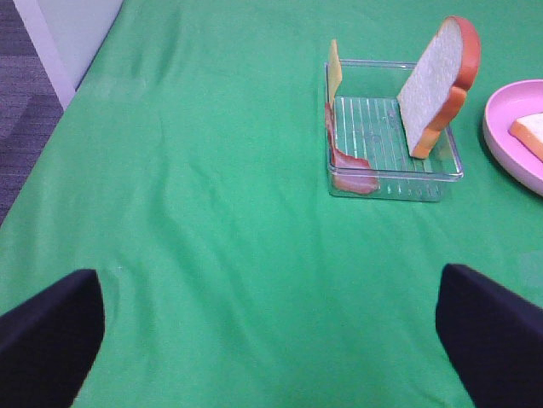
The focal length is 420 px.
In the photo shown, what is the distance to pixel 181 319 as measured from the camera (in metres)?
0.375

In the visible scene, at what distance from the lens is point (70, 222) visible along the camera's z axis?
43.5 centimetres

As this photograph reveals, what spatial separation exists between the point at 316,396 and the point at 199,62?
469 mm

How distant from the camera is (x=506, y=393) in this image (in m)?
0.094

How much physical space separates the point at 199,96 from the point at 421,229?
1.074 ft

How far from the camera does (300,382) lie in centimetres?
34.6

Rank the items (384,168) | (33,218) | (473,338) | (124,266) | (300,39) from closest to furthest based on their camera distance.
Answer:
(473,338) → (124,266) → (33,218) → (384,168) → (300,39)

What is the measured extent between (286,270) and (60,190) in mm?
262

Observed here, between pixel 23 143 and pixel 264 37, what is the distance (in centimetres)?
130.4

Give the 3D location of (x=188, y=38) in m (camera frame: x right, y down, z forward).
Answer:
(-0.128, -0.256, 0.646)

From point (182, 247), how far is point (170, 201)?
0.199 ft

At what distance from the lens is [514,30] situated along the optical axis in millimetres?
679

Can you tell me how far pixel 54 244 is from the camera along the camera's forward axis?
1.372 feet

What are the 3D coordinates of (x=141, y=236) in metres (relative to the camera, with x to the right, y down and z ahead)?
(-0.131, 0.033, 0.426)

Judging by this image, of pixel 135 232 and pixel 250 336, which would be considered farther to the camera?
pixel 135 232

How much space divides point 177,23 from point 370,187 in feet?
1.427

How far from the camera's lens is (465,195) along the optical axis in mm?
467

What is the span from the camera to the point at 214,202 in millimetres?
453

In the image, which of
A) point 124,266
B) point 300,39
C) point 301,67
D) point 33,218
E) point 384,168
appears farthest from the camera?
point 300,39

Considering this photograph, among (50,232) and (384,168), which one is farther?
(384,168)

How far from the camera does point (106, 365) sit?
351 millimetres

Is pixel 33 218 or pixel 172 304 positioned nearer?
pixel 172 304

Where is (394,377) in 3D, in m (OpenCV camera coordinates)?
(0.099, 0.140, 0.350)
